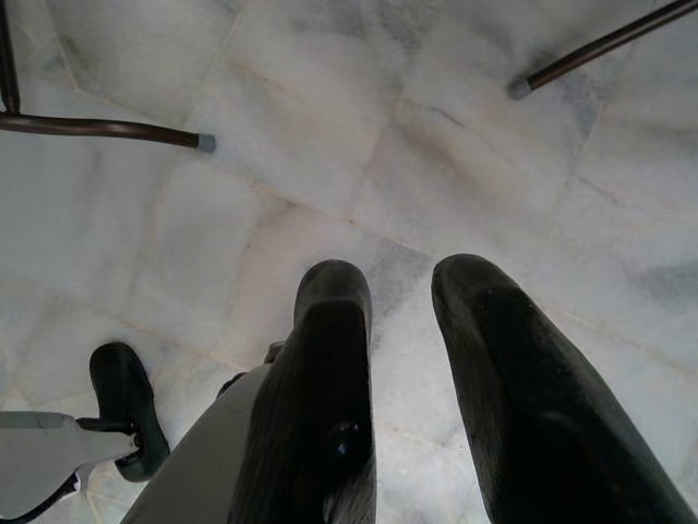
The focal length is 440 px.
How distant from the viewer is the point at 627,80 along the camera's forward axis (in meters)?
0.657

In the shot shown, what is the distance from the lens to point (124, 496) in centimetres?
61.9

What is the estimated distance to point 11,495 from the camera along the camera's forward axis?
362 mm

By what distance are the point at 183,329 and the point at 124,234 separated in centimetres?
16.7

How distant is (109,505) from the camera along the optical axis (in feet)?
2.030

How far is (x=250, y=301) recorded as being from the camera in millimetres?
646

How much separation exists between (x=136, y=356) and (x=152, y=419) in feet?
0.312

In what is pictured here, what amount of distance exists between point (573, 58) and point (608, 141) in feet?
0.460

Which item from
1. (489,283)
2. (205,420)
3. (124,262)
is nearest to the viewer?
(489,283)

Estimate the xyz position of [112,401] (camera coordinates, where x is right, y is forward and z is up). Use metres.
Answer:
(-0.323, 0.589, -0.192)

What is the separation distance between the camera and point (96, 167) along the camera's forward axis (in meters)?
0.653

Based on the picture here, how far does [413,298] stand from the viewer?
646mm

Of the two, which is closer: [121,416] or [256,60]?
[121,416]

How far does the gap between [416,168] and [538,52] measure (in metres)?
0.255

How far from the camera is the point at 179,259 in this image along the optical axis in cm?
64.9

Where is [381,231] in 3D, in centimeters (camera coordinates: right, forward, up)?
(4.4, 65.0, 4.0)

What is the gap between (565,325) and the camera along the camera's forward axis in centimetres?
64.3

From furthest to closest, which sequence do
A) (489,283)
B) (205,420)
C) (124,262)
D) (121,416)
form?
1. (124,262)
2. (121,416)
3. (205,420)
4. (489,283)

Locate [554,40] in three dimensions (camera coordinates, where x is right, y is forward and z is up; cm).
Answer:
(30.6, 65.9, 32.9)

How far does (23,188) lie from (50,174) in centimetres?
4.6

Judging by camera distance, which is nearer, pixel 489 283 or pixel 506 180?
pixel 489 283

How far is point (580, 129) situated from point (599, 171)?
2.74 inches
